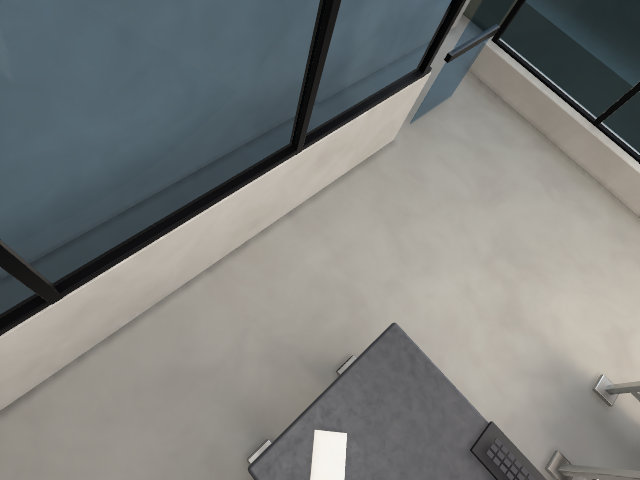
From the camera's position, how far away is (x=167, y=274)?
7.020ft

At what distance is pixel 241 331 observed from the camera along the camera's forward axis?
93.66 inches

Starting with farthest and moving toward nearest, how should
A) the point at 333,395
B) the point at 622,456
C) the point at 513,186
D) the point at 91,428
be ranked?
1. the point at 513,186
2. the point at 622,456
3. the point at 91,428
4. the point at 333,395

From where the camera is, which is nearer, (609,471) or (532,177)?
(609,471)

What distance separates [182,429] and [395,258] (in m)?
1.681

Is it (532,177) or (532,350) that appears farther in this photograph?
(532,177)

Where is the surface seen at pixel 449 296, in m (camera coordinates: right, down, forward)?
(0.897, 0.391, 2.768)

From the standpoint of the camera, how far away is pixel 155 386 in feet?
7.092

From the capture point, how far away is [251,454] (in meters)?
2.099

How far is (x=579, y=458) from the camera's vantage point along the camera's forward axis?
2468mm

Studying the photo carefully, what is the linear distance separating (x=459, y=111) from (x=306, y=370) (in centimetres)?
265.4

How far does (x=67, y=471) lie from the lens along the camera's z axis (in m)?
1.929

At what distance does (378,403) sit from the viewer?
164.1cm

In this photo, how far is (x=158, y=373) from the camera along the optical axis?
7.190ft

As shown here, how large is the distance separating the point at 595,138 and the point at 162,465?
155.71 inches

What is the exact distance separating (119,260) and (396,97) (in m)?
1.878

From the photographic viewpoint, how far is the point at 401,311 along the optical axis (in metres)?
2.646

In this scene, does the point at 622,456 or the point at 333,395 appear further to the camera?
the point at 622,456

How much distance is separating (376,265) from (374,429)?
4.293 ft

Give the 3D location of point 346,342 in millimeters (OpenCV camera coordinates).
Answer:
(164, 636, 2480)

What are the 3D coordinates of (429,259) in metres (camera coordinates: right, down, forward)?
(0.785, 0.140, 2.864)

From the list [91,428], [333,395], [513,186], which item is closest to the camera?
[333,395]

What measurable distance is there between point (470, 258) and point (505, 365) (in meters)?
0.765
